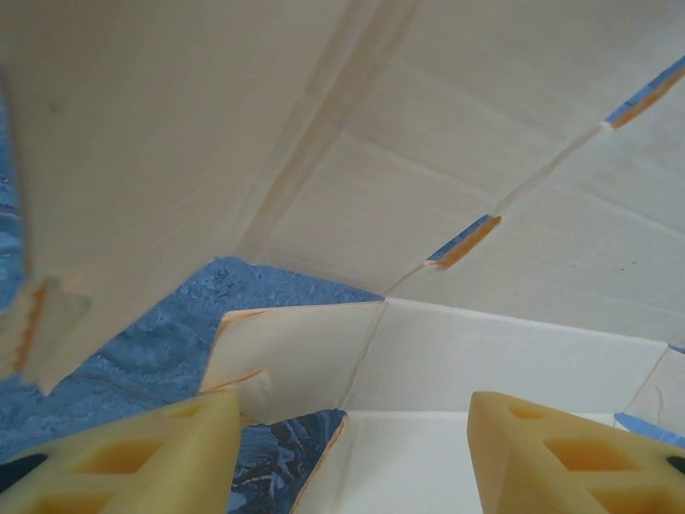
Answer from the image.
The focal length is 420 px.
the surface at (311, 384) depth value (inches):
4
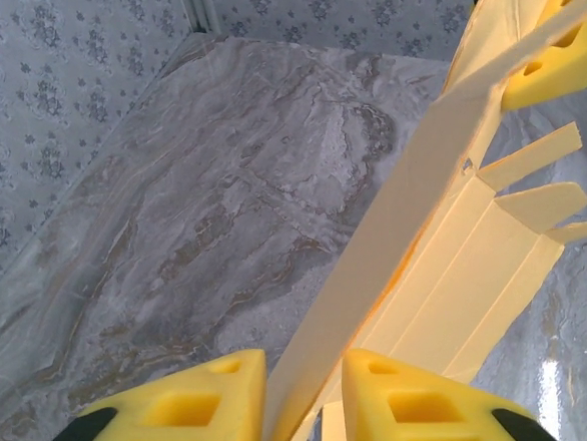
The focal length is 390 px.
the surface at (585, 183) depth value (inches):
19
